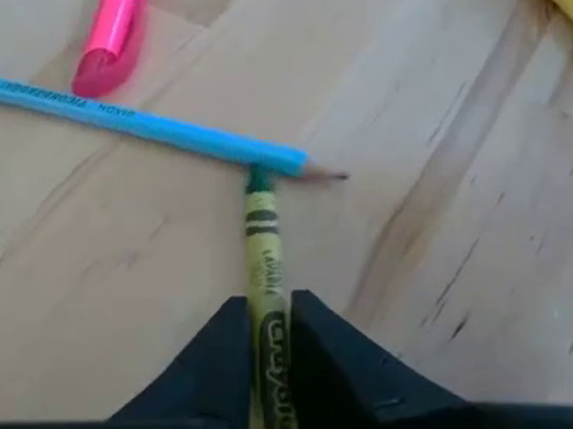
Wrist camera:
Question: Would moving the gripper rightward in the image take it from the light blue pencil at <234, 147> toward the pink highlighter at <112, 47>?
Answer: no

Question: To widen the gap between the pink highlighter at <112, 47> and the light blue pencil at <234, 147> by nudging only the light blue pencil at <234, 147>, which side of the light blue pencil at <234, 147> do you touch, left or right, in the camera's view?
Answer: left

